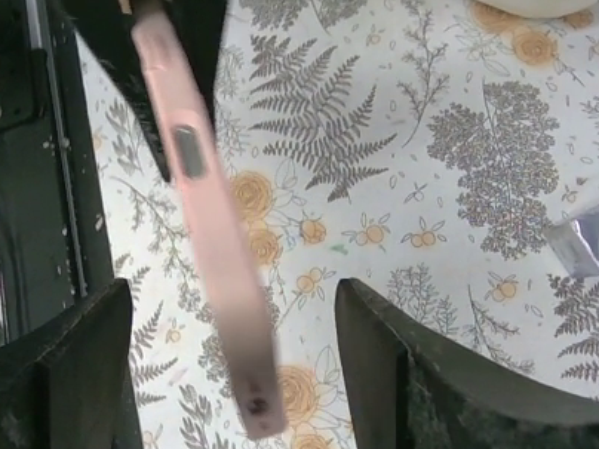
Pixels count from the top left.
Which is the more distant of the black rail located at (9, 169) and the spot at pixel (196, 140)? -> The black rail located at (9, 169).
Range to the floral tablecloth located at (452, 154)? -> 432mm.
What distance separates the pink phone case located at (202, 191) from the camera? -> 132mm.
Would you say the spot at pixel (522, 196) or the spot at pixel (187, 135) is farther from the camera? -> The spot at pixel (522, 196).
